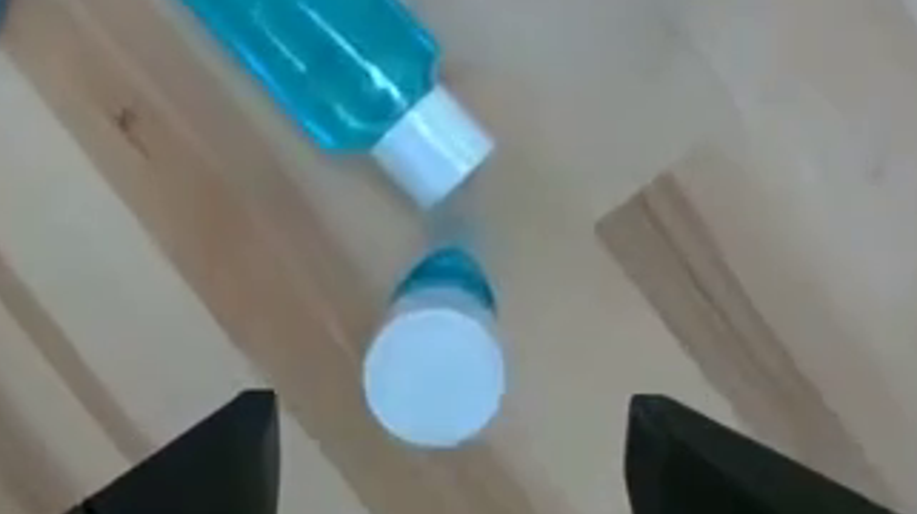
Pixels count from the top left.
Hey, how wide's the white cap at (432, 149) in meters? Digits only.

0.022

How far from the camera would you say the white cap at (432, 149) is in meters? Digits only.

0.209

